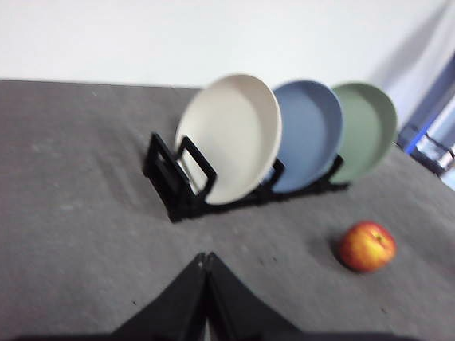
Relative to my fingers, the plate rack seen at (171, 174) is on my left.
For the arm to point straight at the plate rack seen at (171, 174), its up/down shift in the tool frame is 9.4 cm down.
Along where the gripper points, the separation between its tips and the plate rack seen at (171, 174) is 40.9 cm.
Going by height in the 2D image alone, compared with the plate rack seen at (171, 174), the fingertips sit lower.
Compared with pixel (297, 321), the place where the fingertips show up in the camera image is higher.
